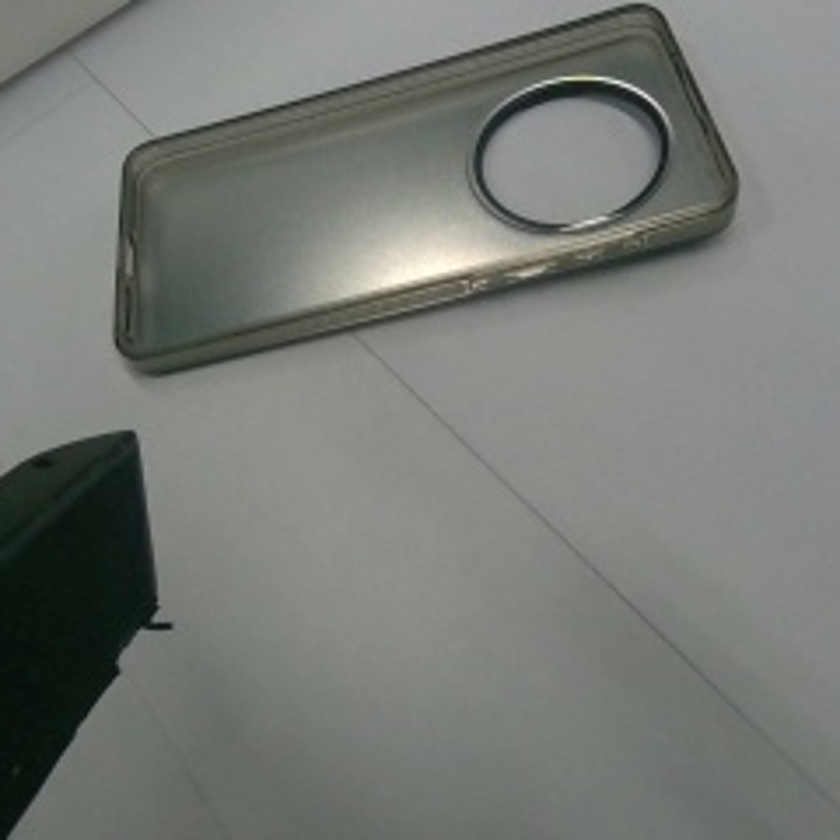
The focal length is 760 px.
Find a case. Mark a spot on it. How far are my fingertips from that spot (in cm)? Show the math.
Where the fingertips would meet: pixel (513, 463), depth ~ 11.2 cm
Case: pixel (414, 187), depth ~ 21.8 cm
Forward = object depth - fingertip depth = 21.8 - 11.2 = 10.6 cm
Right of the fingertips ~ -2.0 cm
Down from the fingertips ~ -7.3 cm
Straight-line distance = sqrt(forward**2 + right**2 + down**2) = sqrt(10.6**2 + (-2.0)**2 + (-7.3)**2) = 13.0 cm
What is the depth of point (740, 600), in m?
0.16
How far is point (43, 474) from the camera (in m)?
0.08
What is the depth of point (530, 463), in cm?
17.8
